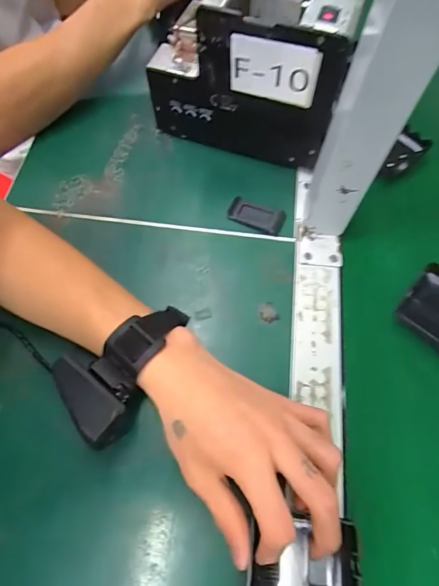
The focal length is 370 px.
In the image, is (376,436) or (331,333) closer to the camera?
(331,333)

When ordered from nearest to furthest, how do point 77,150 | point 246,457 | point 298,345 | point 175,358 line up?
point 246,457, point 175,358, point 298,345, point 77,150

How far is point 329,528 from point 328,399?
0.10m

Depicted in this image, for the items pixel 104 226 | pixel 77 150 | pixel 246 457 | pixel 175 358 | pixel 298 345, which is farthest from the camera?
pixel 77 150

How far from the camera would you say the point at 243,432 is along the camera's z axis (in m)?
0.24

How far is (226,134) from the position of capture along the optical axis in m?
0.39

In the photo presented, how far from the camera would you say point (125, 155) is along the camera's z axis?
0.41m

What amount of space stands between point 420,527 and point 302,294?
12.53 inches

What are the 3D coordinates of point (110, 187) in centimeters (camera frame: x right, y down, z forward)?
(-11.5, -11.2, 39.1)

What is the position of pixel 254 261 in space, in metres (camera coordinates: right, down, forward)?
(0.034, -0.031, 0.356)

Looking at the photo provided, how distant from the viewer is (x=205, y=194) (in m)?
0.38

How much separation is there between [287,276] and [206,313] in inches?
3.30

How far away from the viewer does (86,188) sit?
15.28 inches

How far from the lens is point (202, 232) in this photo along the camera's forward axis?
0.37 metres

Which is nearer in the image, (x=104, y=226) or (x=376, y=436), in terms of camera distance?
(x=104, y=226)

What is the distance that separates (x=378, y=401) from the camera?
461 mm

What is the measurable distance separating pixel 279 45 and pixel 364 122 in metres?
0.10

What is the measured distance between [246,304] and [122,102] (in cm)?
29.8

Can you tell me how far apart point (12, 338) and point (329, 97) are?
13.38 inches

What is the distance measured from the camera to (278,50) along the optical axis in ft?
0.94

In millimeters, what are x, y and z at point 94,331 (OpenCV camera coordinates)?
(-94, 29, 284)

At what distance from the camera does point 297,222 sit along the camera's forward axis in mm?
365

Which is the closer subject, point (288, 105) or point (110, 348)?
point (110, 348)
